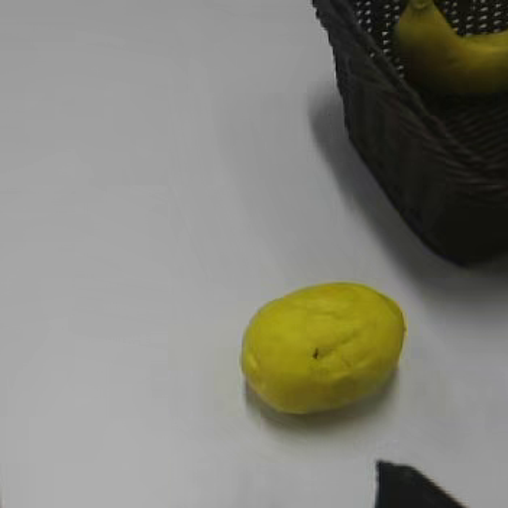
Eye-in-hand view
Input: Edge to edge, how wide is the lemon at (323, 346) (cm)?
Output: ~8.1 cm
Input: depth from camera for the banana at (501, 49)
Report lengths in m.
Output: ~0.443 m
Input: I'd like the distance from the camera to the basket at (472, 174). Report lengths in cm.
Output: ~32.9 cm
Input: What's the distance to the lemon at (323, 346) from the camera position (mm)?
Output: ~333 mm
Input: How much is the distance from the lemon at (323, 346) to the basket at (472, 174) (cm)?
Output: ~10.4 cm
